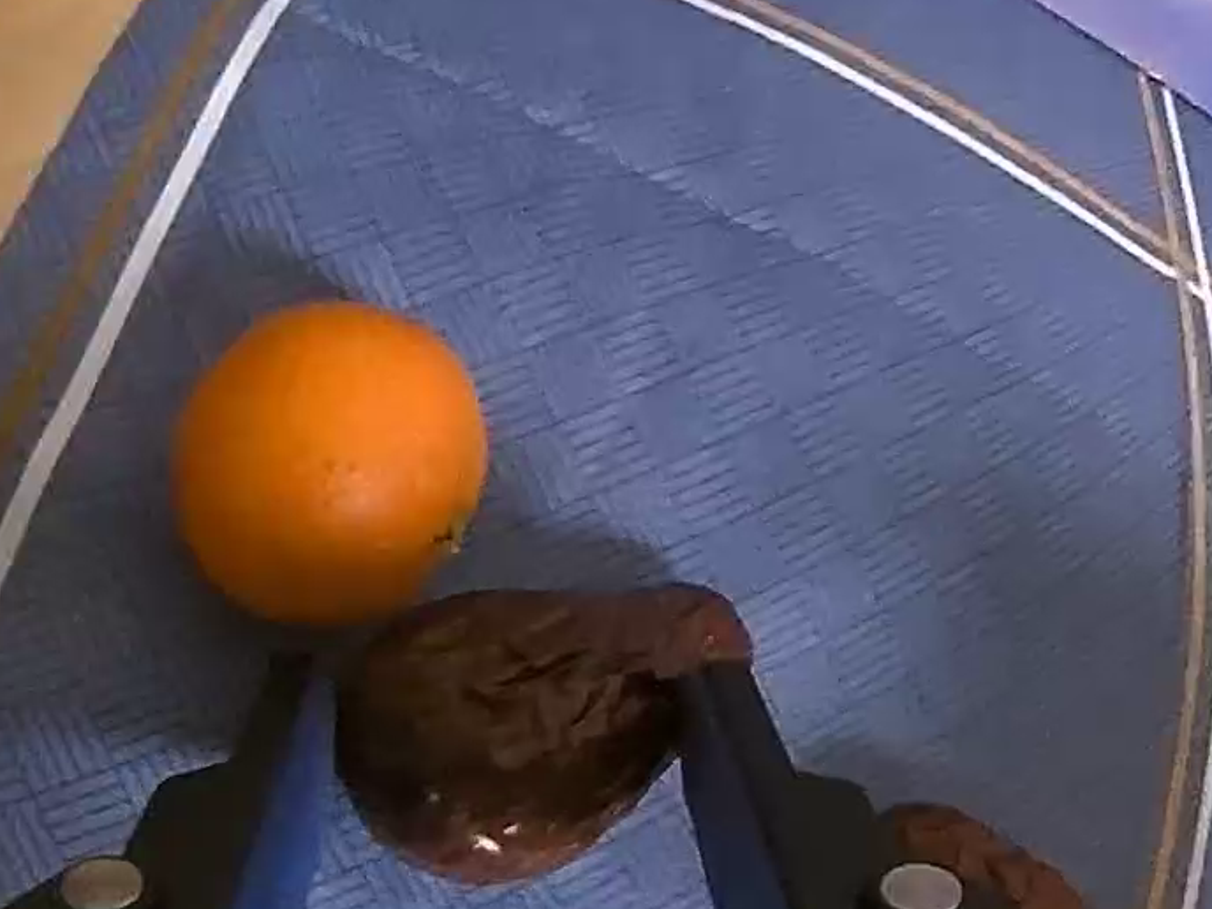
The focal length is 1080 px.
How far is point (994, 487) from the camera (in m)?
0.170
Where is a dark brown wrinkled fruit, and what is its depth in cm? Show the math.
Location: (502, 726)
Opposite edges: (541, 593), (546, 870)
Size in pixels = sqrt((546 - 541)**2 + (870 - 593)**2) = 277 px
True size ~ 3.1 cm
Depth = focal length * true size / size in pixels = 1080 * 3.1 / 277 = 12.1 cm
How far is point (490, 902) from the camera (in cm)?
12.6
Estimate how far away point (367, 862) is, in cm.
12.4
